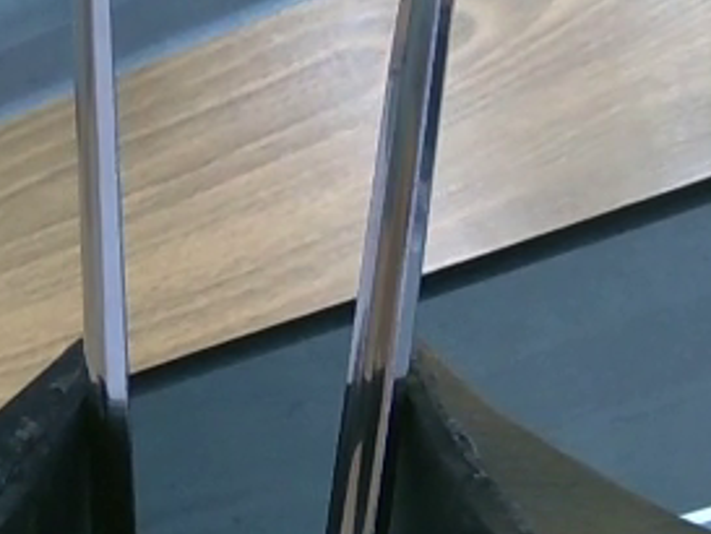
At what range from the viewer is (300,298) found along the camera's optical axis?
291 millimetres

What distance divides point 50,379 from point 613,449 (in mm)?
246

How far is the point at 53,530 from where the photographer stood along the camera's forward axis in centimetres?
10.1

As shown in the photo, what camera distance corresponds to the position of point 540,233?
0.287 metres

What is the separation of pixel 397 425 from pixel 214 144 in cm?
14.4

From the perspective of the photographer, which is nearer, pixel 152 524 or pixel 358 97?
pixel 358 97

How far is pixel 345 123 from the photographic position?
0.856 feet

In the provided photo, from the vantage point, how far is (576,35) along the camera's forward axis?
254 mm

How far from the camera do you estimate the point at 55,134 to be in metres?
0.253

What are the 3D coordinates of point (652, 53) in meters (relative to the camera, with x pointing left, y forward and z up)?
(-0.074, 0.260, 0.053)

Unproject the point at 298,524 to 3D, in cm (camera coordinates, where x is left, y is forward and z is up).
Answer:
(1.9, 33.9, -8.5)

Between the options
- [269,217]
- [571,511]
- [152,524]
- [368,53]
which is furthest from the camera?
[152,524]

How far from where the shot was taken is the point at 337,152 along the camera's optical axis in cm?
26.5

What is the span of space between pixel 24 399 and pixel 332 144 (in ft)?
0.530

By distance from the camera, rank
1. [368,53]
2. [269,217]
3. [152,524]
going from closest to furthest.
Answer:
[368,53]
[269,217]
[152,524]

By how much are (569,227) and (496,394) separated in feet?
0.194

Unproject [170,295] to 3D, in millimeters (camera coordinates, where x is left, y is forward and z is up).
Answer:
(53, 286, -8)

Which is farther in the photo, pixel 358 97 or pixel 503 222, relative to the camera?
pixel 503 222

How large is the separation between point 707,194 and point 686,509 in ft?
0.393

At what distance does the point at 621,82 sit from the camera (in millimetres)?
263

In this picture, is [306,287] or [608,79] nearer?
[608,79]

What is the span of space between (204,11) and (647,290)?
0.153 metres

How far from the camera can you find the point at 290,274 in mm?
286
